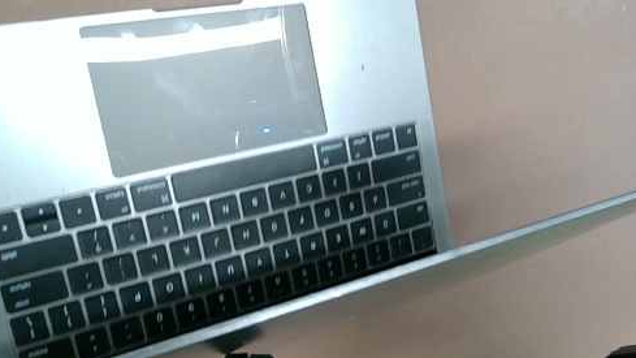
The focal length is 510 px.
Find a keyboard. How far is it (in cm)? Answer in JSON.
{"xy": [113, 271], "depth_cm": 28.5}
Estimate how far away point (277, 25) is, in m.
0.315
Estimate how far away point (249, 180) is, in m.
0.313
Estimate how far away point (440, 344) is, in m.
0.383
